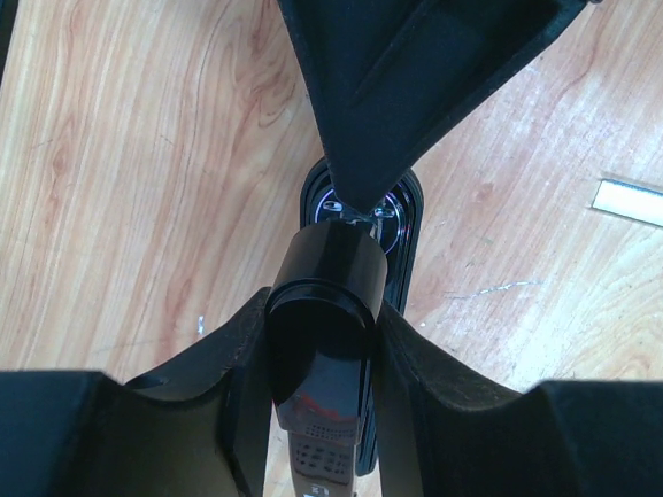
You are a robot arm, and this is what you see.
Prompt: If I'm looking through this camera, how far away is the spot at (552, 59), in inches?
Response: about 6.9in

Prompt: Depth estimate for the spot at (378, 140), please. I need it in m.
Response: about 0.118m

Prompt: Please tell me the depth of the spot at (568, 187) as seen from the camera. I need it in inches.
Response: about 7.2in

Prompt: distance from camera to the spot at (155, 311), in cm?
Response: about 21.8cm

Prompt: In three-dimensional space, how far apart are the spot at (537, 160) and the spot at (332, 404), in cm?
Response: about 12.9cm

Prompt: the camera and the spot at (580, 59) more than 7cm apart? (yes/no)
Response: yes

